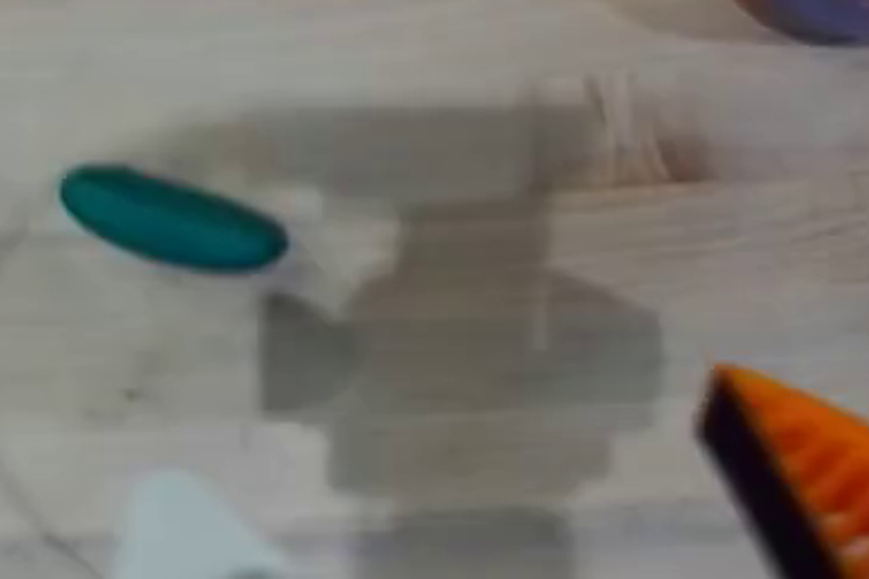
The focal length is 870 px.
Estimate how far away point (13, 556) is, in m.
0.39
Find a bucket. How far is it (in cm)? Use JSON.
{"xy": [839, 5], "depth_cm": 30.5}
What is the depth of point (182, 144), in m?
0.37
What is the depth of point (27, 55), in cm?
37.3
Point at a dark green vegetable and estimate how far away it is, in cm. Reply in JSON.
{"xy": [151, 215], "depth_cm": 33.9}
